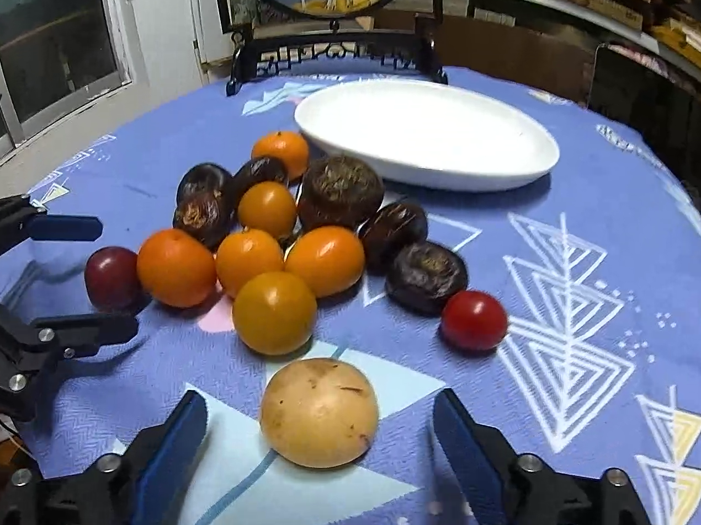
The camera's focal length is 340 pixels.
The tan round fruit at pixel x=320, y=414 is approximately 4.0 cm in width.
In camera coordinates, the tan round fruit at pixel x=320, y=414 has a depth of 10.2 cm.
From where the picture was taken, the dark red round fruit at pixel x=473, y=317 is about 13.6 cm away.
